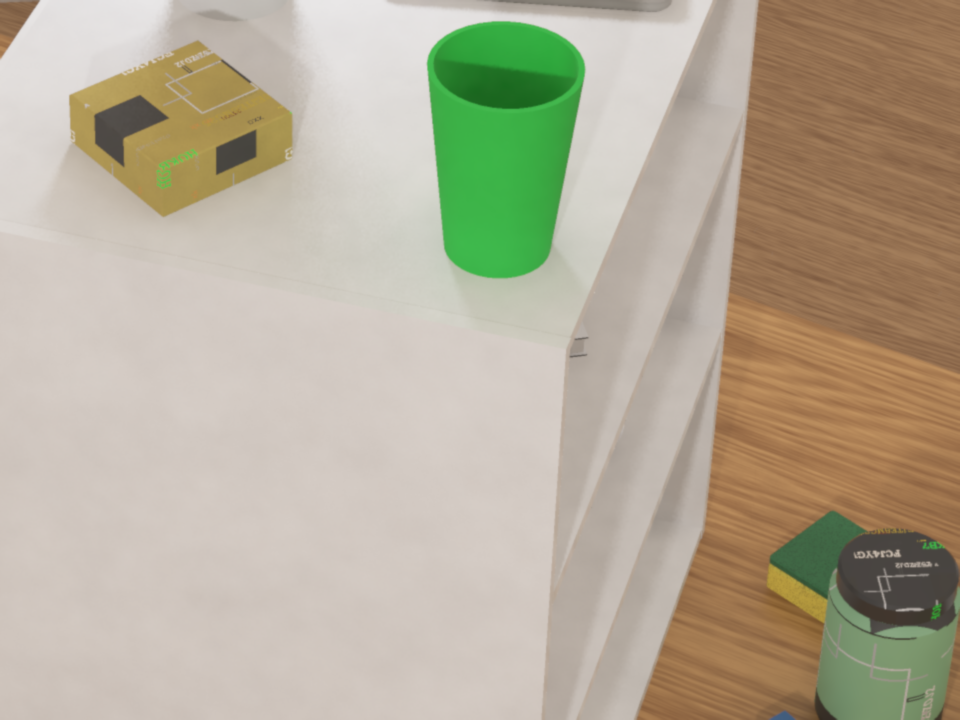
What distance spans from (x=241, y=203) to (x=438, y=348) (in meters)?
0.128

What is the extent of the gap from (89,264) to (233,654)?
24.2cm

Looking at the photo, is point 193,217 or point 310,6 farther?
point 310,6

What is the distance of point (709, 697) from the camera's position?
2206 mm

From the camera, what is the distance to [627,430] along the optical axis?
2132 mm

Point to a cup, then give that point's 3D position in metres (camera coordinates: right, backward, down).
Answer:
[502,141], at (0.010, -1.658, -0.097)

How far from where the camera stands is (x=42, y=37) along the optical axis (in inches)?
73.01

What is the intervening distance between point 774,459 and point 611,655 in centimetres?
22.1

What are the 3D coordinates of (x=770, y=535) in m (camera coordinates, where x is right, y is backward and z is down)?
(0.181, -2.318, 0.109)

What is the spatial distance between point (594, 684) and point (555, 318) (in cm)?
54.5

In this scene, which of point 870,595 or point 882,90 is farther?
point 882,90

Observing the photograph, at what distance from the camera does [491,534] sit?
1.764 m

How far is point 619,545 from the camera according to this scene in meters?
2.056

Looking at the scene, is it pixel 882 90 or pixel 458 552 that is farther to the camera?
pixel 882 90

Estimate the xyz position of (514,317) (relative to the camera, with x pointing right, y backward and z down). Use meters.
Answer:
(0.016, -1.698, -0.019)

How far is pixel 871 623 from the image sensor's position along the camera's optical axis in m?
2.113

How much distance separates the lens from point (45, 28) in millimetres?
1861

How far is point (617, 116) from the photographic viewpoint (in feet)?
5.974
